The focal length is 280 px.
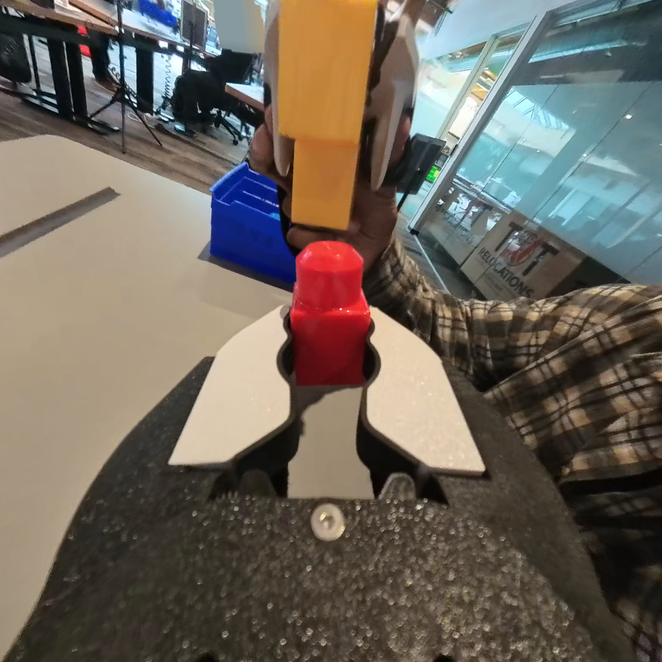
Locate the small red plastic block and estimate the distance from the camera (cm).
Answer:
(329, 334), 11.1 cm

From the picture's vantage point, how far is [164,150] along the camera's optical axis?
262.8 centimetres

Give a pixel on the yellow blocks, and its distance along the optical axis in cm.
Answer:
(322,118), 10.5 cm

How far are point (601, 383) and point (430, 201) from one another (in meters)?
4.15

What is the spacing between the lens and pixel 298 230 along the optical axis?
20.9 cm

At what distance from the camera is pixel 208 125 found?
3870 millimetres

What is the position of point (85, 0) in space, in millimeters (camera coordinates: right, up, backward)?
(-1836, 2470, -2076)

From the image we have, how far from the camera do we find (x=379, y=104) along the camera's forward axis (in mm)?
145

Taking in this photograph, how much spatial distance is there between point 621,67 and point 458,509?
3.42 metres

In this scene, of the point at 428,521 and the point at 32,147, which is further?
the point at 32,147

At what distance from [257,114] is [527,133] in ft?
8.80

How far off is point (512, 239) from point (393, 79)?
10.135ft

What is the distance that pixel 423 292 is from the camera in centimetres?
36.2

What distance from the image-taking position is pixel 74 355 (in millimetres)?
252

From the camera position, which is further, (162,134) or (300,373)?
(162,134)

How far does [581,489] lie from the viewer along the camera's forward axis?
296 millimetres

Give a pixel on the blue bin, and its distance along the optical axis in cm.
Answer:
(243, 229), 41.7 cm

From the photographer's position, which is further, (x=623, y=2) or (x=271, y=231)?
(x=623, y=2)

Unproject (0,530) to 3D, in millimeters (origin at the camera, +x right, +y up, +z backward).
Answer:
(-196, -118, -164)

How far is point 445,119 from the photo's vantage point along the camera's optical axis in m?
4.20
